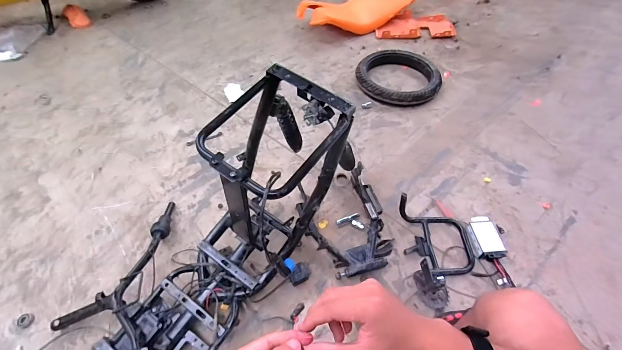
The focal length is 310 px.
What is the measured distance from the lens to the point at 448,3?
1968 millimetres

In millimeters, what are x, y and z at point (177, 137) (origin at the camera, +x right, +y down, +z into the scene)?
(-516, -145, 1204)

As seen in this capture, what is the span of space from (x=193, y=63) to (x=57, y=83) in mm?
611

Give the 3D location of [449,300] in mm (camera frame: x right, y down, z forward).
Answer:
(366, 331, 823)

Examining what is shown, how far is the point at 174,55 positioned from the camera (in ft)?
5.107

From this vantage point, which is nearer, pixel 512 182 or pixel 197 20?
pixel 512 182

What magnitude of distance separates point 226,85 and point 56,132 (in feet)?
2.238

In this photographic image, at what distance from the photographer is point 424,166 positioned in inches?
44.40

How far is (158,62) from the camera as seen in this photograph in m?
1.516

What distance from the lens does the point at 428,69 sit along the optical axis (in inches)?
57.01

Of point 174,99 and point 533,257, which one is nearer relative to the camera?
point 533,257

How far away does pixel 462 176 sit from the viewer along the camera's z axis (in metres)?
1.090

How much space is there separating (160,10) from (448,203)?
1.933m

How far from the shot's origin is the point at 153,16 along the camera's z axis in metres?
1.821

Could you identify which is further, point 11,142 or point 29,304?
point 11,142

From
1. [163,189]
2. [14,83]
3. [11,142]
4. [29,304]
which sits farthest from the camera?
[14,83]

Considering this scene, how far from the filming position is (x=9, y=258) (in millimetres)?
902

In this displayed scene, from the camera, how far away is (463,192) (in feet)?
3.427

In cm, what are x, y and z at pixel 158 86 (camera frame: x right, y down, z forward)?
(-68.6, -39.9, 140.2)

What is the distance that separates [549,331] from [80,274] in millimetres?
1050

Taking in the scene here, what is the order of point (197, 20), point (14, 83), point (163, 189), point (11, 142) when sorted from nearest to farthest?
point (163, 189) < point (11, 142) < point (14, 83) < point (197, 20)

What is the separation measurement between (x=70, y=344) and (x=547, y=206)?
4.722 ft

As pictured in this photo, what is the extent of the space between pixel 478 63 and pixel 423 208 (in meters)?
1.083
